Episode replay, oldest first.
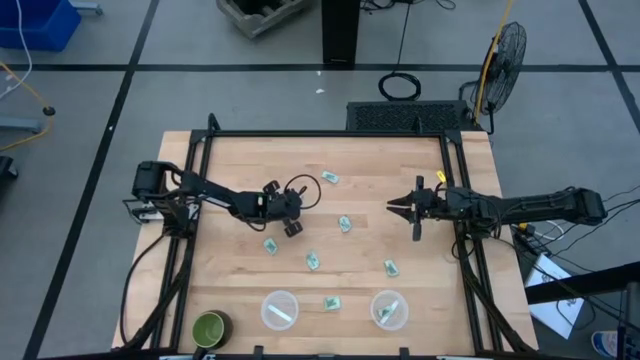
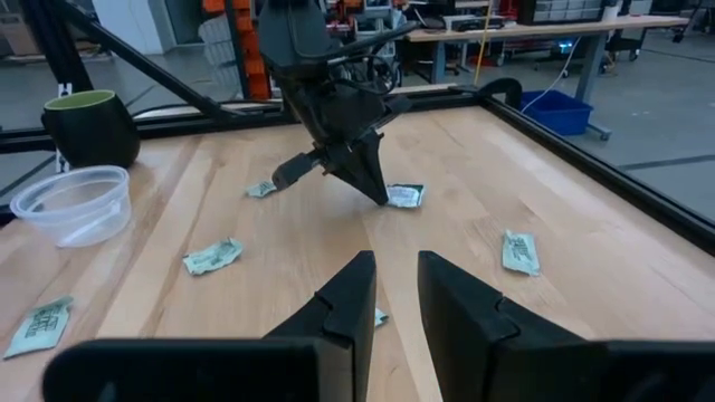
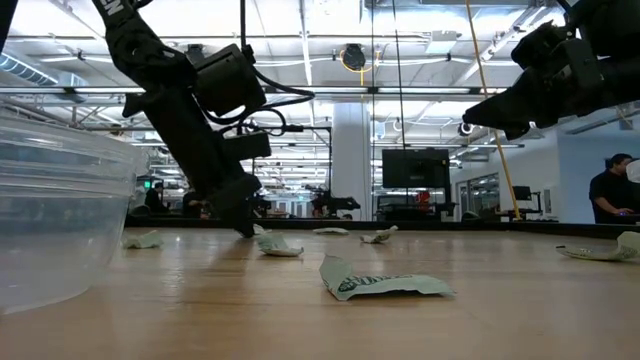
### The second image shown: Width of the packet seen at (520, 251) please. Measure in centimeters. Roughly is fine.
About 3 centimeters

